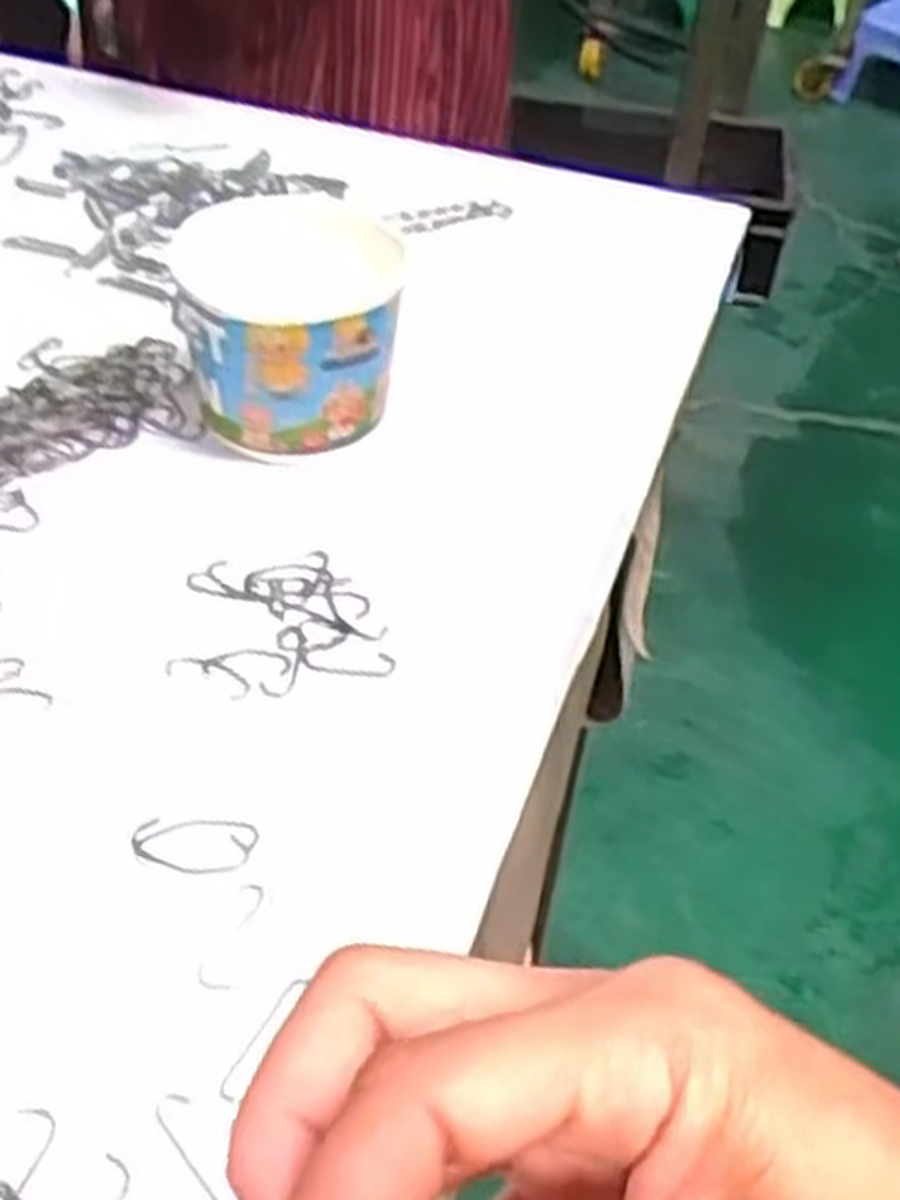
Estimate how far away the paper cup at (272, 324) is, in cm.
56.1
